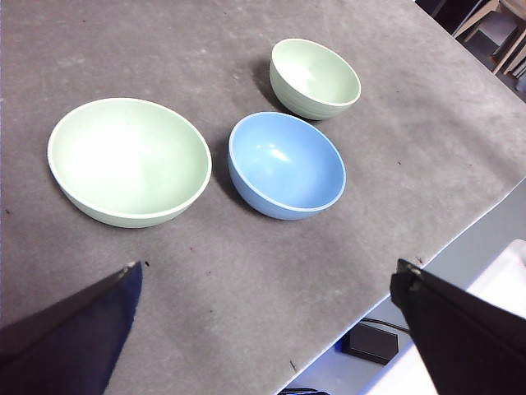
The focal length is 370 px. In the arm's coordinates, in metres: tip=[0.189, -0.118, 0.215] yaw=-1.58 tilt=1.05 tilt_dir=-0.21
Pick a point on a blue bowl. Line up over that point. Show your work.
Blue bowl: at (285, 164)
Where the gripper would land: (181, 393)
Offset right in the picture ≈ 0.091 m
Offset up in the picture ≈ 0.255 m
Picture right, in the arm's axes = (cos(yaw), sin(yaw)) = (cos(-1.58), sin(-1.58)) = (-0.009, -1.000)
Picture up, in the arm's axes = (-sin(yaw), cos(yaw)) = (1.000, -0.009)
Move = offset right * picture right + offset up * picture up = 0.091 * (-0.009, -1.000) + 0.255 * (1.000, -0.009) = (0.254, -0.093) m
New position = tip + move = (0.189, -0.118) + (0.254, -0.093) = (0.443, -0.211) m
Distance to move = sqrt(0.254^2 + (-0.093)^2) = 0.270 m
Lined up before moving (within 0.02 m)? 0.270 >= 0.02, so no
